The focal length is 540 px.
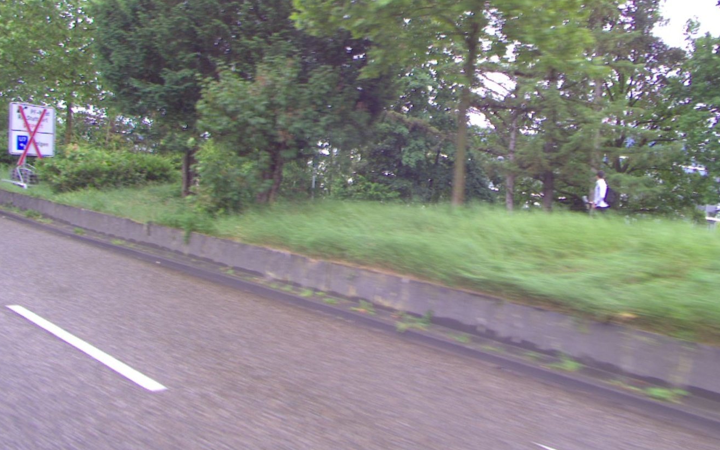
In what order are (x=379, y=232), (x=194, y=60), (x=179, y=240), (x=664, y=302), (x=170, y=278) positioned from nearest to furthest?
(x=664, y=302)
(x=379, y=232)
(x=170, y=278)
(x=179, y=240)
(x=194, y=60)

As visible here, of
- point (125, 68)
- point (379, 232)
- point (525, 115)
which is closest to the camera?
point (379, 232)

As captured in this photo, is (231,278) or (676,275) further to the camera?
(231,278)

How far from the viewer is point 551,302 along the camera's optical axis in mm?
6115

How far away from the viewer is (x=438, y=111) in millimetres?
30788

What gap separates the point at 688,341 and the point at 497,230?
318 centimetres

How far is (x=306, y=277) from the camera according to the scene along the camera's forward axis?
8.77 meters

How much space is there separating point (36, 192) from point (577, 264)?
52.2ft

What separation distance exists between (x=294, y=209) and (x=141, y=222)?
4.03 meters

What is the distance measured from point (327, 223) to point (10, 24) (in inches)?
623

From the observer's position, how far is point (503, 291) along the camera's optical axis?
651 centimetres

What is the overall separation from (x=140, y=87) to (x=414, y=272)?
8.65 m

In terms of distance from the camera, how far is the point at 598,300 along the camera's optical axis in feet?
18.3

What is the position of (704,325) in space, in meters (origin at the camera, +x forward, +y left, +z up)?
(5.02, -3.40, -0.96)

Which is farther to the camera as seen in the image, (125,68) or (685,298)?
(125,68)

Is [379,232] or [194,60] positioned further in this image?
[194,60]

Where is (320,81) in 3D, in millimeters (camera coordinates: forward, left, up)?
(10516, 742, 2680)

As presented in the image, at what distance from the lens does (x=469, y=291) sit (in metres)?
6.88

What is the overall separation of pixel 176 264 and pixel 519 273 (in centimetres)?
665

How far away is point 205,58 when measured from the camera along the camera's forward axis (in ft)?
41.9

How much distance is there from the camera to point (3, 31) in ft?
65.3

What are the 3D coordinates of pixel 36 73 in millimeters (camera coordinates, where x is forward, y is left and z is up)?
(22105, 12434, 5668)

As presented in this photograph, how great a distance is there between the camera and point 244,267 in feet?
32.4
